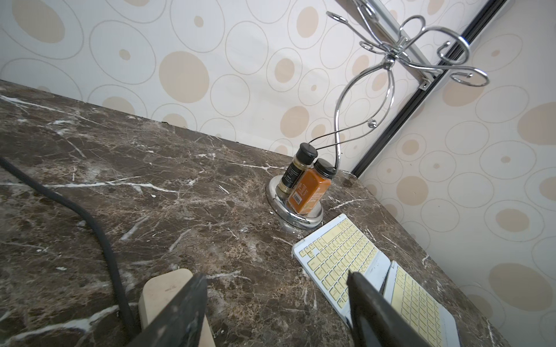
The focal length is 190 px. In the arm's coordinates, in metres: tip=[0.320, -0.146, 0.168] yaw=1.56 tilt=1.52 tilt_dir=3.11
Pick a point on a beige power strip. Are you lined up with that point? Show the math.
Beige power strip: at (161, 288)
Spot straight below the gripper: below the picture
Offset right in the picture ≈ -0.054 m
Offset up in the picture ≈ 0.051 m
Picture right, in the arm's axes = (cos(yaw), sin(yaw)) = (cos(1.56), sin(1.56)) = (0.011, 1.000)
Picture up, in the arm's axes = (-sin(yaw), cos(yaw)) = (-1.000, 0.011)
Move = offset right × picture right + offset up × picture up = -0.054 × (0.011, 1.000) + 0.051 × (-1.000, 0.011) = (-0.052, -0.053) m
Goal = tip + move = (0.320, -0.146) + (-0.052, -0.053) = (0.268, -0.199) m
Distance to move = √((-0.052)² + (-0.053)²) = 0.074 m
Lined up (within 0.02 m)? 0.074 ≥ 0.02, so no
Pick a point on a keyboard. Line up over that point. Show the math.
Keyboard: at (336, 249)
Spot straight below the gripper: below the picture
Offset right in the picture ≈ 0.222 m
Offset up in the picture ≈ 0.216 m
Picture right, in the arm's axes = (cos(yaw), sin(yaw)) = (cos(1.56), sin(1.56)) = (0.011, 1.000)
Picture up, in the arm's axes = (-sin(yaw), cos(yaw)) = (-1.000, 0.011)
Move = offset right × picture right + offset up × picture up = 0.222 × (0.011, 1.000) + 0.216 × (-1.000, 0.011) = (-0.214, 0.224) m
Goal = tip + move = (0.320, -0.146) + (-0.214, 0.224) = (0.106, 0.078) m
Distance to move = √((-0.214)² + 0.224²) = 0.310 m
Lined up before moving (within 0.02 m)? 0.310 ≥ 0.02, so no
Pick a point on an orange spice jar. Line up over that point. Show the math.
Orange spice jar: at (315, 181)
Spot straight below the gripper: below the picture
Offset right in the picture ≈ 0.111 m
Offset up in the picture ≈ 0.245 m
Picture right, in the arm's axes = (cos(yaw), sin(yaw)) = (cos(1.56), sin(1.56)) = (0.011, 1.000)
Picture up, in the arm's axes = (-sin(yaw), cos(yaw)) = (-1.000, 0.011)
Move = offset right × picture right + offset up × picture up = 0.111 × (0.011, 1.000) + 0.245 × (-1.000, 0.011) = (-0.244, 0.114) m
Goal = tip + move = (0.320, -0.146) + (-0.244, 0.114) = (0.076, -0.032) m
Distance to move = √((-0.244)² + 0.114²) = 0.269 m
Lined up before moving (within 0.02 m)? 0.269 ≥ 0.02, so no
